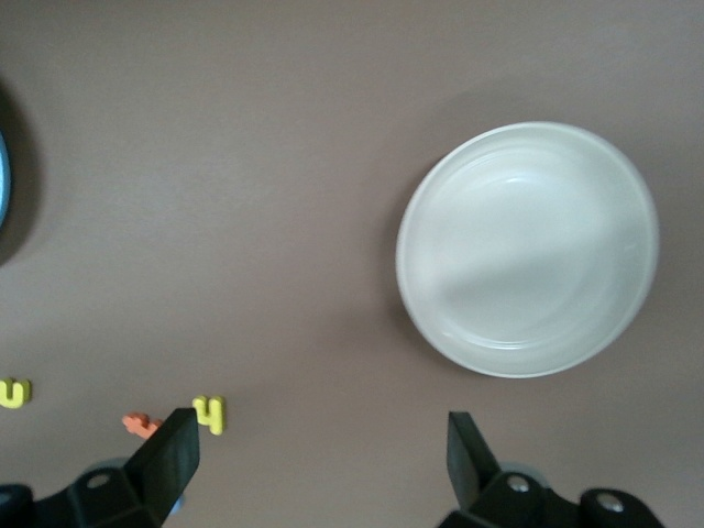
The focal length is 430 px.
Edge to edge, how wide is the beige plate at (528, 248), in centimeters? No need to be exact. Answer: ~20 centimeters
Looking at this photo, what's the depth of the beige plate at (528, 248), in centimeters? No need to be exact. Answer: ~34 centimeters
